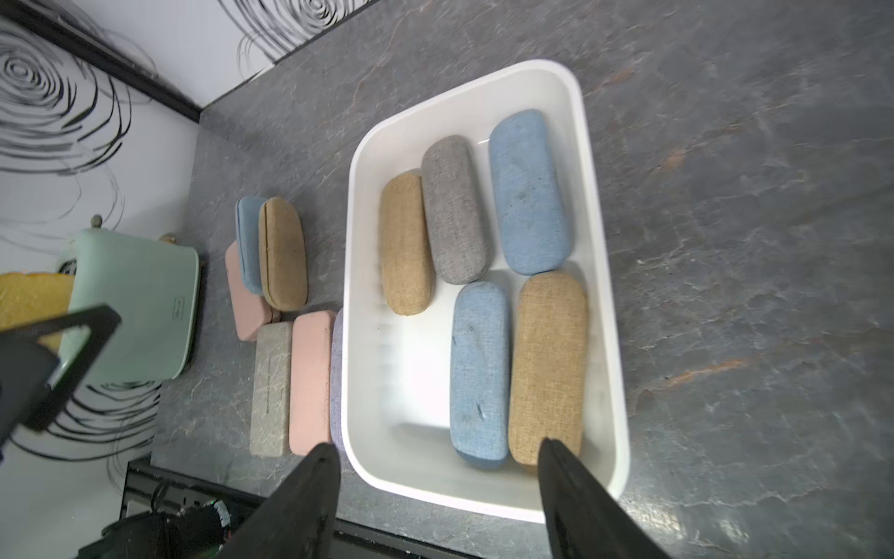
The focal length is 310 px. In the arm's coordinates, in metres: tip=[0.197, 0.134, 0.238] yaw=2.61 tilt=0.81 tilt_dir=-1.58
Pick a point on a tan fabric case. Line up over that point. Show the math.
Tan fabric case: at (551, 327)
Going straight down, the gripper lands at: (547, 392)
Gap right in the image ≈ 0.006 m
Gap up in the image ≈ 0.050 m
Image right, in the arm's axes = (cos(yaw), sin(yaw)) = (cos(2.61), sin(2.61)) = (-0.862, 0.507)
Image up, in the arm's axes = (-sin(yaw), cos(yaw)) = (-0.507, -0.862)
Move = gap right * image right + gap up * image up = 0.006 * (-0.862, 0.507) + 0.050 * (-0.507, -0.862) = (-0.031, -0.040) m
Target = tip + move = (0.197, 0.134) + (-0.031, -0.040) = (0.166, 0.094) m
Length of the move = sqrt((-0.031)^2 + (-0.040)^2) = 0.051 m
Lined up before moving (within 0.02 m)? 0.051 >= 0.02, so no
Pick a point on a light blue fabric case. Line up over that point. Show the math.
Light blue fabric case: at (535, 231)
Going straight down, the gripper lands at: (547, 392)
Gap right in the image ≈ -0.001 m
Gap up in the image ≈ 0.133 m
Image right, in the arm's axes = (cos(yaw), sin(yaw)) = (cos(2.61), sin(2.61)) = (-0.862, 0.507)
Image up, in the arm's axes = (-sin(yaw), cos(yaw)) = (-0.507, -0.862)
Move = gap right * image right + gap up * image up = -0.001 * (-0.862, 0.507) + 0.133 * (-0.507, -0.862) = (-0.067, -0.115) m
Target = tip + move = (0.197, 0.134) + (-0.067, -0.115) = (0.130, 0.019) m
Length of the move = sqrt((-0.067)^2 + (-0.115)^2) = 0.133 m
Lined up before moving (within 0.02 m)? 0.133 >= 0.02, so no
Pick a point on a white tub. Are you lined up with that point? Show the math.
White tub: at (396, 365)
Going straight down, the gripper lands at: (547, 392)
Gap right in the image ≈ -0.174 m
Gap up in the image ≈ 0.016 m
Image right, in the arm's axes = (cos(yaw), sin(yaw)) = (cos(2.61), sin(2.61)) = (-0.862, 0.507)
Image up, in the arm's axes = (-sin(yaw), cos(yaw)) = (-0.507, -0.862)
Move = gap right * image right + gap up * image up = -0.174 * (-0.862, 0.507) + 0.016 * (-0.507, -0.862) = (0.142, -0.102) m
Target = tip + move = (0.197, 0.134) + (0.142, -0.102) = (0.339, 0.032) m
Length of the move = sqrt(0.142^2 + (-0.102)^2) = 0.175 m
Lined up (within 0.02 m)? 0.175 >= 0.02, so no
